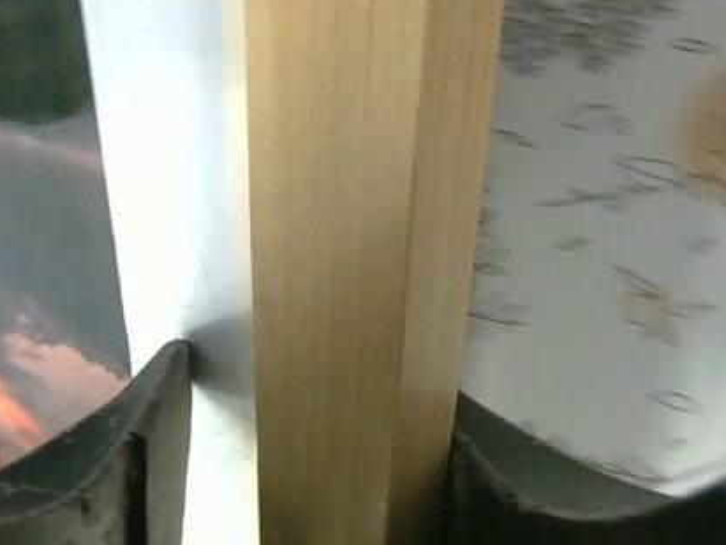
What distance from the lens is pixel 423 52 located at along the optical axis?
68 millimetres

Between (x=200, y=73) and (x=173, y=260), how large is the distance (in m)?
0.041

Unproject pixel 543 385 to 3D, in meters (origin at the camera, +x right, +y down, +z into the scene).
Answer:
(0.044, 0.028, 0.173)

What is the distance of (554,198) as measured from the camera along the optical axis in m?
0.155

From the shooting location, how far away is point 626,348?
6.34 inches

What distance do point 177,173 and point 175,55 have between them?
0.023 metres

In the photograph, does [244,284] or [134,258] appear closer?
[244,284]

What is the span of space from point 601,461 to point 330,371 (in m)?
0.114

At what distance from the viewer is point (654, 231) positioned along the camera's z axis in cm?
14.9

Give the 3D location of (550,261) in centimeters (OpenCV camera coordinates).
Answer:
(4.2, -0.2, 16.1)

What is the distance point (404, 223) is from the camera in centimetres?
7.4

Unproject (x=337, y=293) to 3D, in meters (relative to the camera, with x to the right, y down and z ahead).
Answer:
(-0.003, 0.002, 0.081)

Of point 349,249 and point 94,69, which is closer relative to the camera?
point 349,249

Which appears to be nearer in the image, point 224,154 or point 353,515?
point 353,515

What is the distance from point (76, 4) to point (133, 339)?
77mm

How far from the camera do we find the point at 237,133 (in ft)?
0.399

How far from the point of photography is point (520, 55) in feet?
0.482

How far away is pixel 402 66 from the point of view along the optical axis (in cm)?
6.9

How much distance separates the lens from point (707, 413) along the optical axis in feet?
0.521

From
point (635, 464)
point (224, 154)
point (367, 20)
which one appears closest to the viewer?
point (367, 20)

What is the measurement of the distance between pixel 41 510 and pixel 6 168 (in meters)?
0.137

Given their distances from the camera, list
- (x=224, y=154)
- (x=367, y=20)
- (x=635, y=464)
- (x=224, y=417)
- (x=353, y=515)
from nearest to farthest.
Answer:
(x=367, y=20) < (x=353, y=515) < (x=224, y=154) < (x=224, y=417) < (x=635, y=464)
